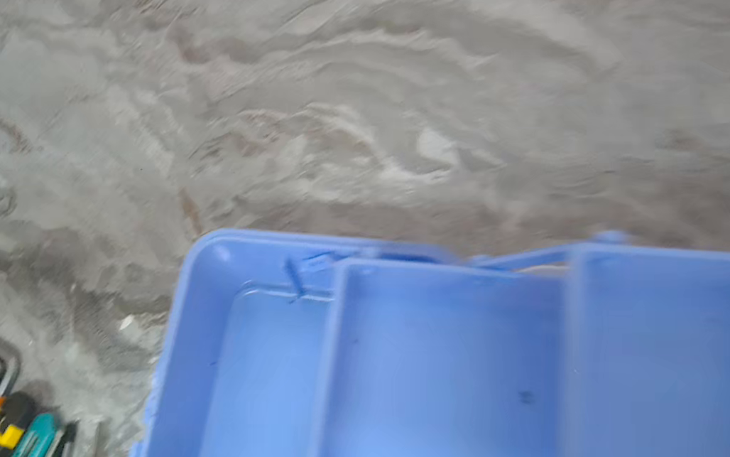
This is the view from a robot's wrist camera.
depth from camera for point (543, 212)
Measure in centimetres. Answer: 34.1 centimetres
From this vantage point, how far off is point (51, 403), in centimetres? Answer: 30.3 centimetres
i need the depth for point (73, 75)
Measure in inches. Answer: 17.2 inches
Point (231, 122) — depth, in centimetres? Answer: 39.3 centimetres
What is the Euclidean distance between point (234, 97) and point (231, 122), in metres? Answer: 0.023 metres
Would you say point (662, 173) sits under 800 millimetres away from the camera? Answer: yes
